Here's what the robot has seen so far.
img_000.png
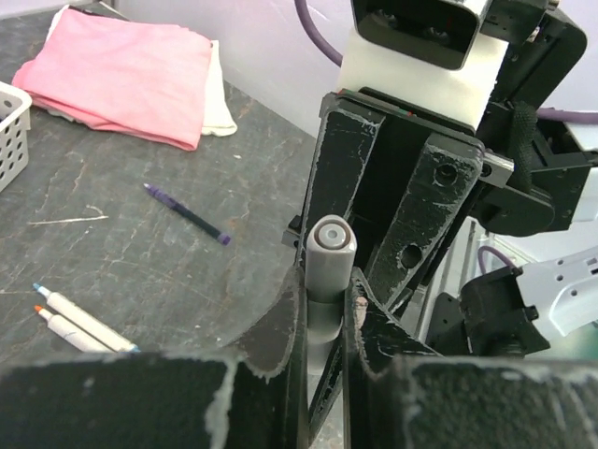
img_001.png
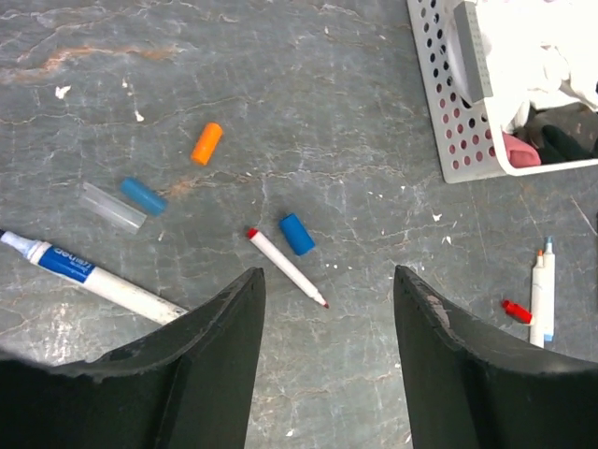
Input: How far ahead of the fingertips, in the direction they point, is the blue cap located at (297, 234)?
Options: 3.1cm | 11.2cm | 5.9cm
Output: 11.2cm
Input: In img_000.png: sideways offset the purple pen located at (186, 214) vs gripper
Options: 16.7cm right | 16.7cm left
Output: 16.7cm left
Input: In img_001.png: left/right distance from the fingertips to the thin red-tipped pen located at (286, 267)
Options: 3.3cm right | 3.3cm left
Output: 3.3cm left
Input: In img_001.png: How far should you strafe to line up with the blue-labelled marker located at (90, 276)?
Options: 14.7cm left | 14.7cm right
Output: 14.7cm left
